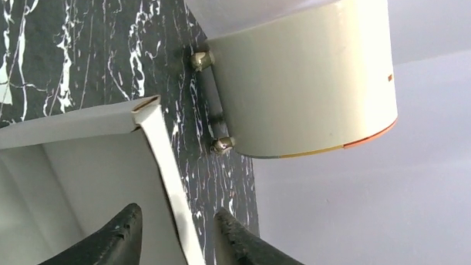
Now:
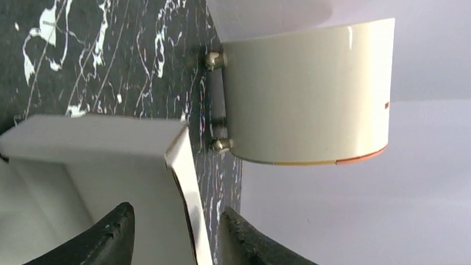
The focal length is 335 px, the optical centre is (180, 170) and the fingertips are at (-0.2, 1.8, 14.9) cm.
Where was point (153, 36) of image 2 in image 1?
[127, 56]
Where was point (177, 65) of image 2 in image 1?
[160, 77]
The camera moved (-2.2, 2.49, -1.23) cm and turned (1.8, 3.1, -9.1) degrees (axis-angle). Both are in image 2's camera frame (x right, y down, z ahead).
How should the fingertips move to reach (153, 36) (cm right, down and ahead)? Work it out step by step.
Match in image 1: (127, 56)
Lens distortion: small
With the camera's turn undone = (127, 56) rotated by (-1.8, -3.1, 9.1) degrees = (127, 58)
Parallax in x = 127 - 153 = -26 px
Pixels from centre = 127 - 180 = -53 px
Depth = (focal length · move right - pixels from centre · move ahead) / parallax = (335 · (-2.2) - (-53) · (-1.23)) / (-26) = (-737 - 65.19) / (-26) = -802.19 / (-26) = 30.9 cm
Right of the camera = (x - centre x) · depth / focal length = (153 - 180) · 30.9 / 335 = -2.5 cm
Down from the camera = (y - centre y) · depth / focal length = (36 - 170) · 30.9 / 335 = -12.4 cm
From the fingertips = (right, down, depth) - fingertips = (-2.5, -12.4, 30.9) - (-0.2, 1.8, 14.9) = (-2.3, -14.2, 16.0) cm
Is that point where the fingertips would close? no
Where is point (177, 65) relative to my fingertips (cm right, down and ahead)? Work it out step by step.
Match in image 1: (160, 77)
Lens distortion: small
With the camera's turn undone = (160, 77) rotated by (-1.8, -3.1, 9.1) degrees = (156, 84)
Parallax in x = 156 - 177 = -21 px
Pixels from centre = 156 - 180 = -24 px
Depth = (focal length · move right - pixels from centre · move ahead) / parallax = (335 · (-2.2) - (-24) · (-1.23)) / (-21) = (-737 - 29.52) / (-21) = -766.52 / (-21) = 36.5 cm
Right of the camera = (x - centre x) · depth / focal length = (177 - 180) · 36.5 / 335 = -0.3 cm
Down from the camera = (y - centre y) · depth / focal length = (65 - 170) · 36.5 / 335 = -11.4 cm
From the fingertips = (right, down, depth) - fingertips = (-0.3, -11.4, 36.5) - (-0.2, 1.8, 14.9) = (-0.1, -13.2, 21.6) cm
Is that point where the fingertips would close? no
